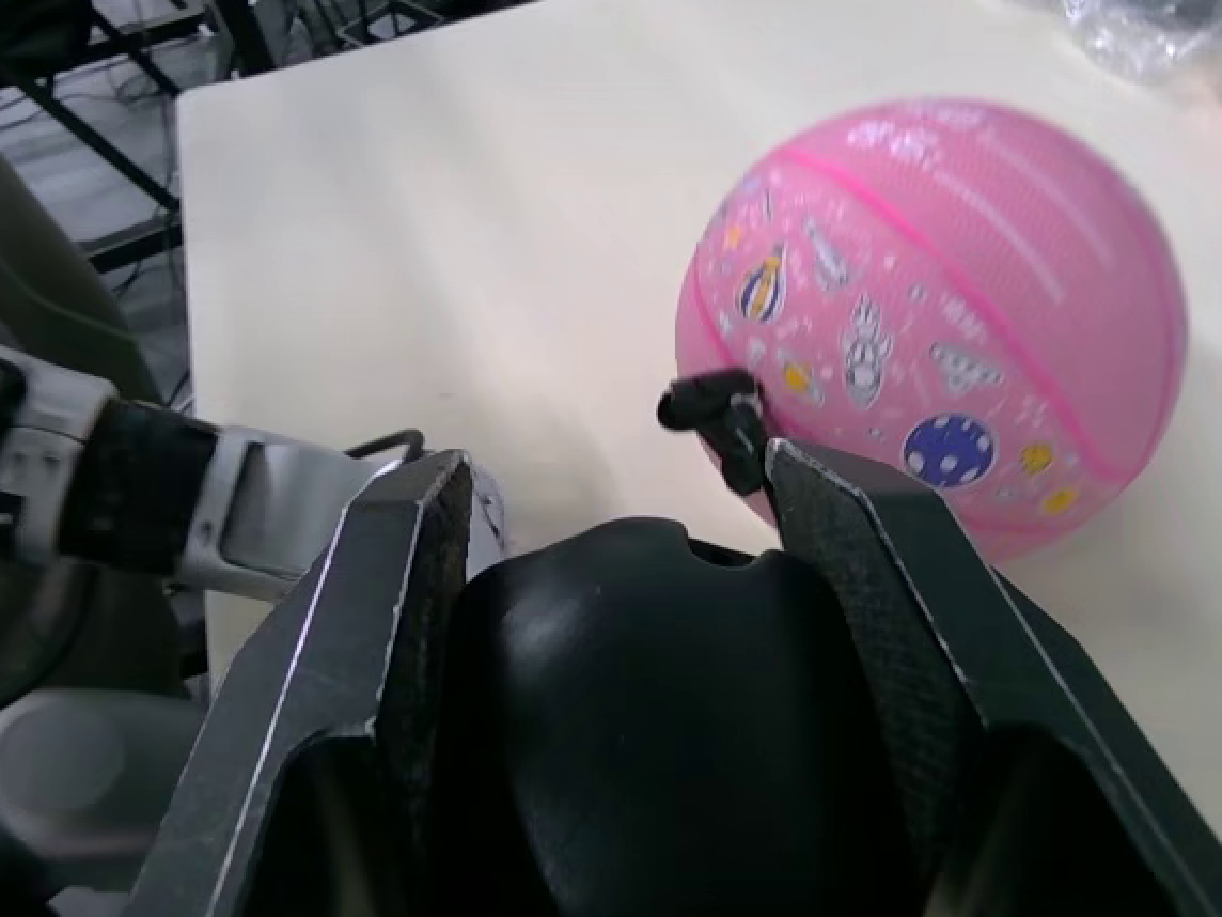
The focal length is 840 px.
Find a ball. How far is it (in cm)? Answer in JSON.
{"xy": [945, 289], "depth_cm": 24.1}
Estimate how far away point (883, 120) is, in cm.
27.5
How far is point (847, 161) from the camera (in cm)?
26.8
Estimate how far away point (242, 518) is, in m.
0.287
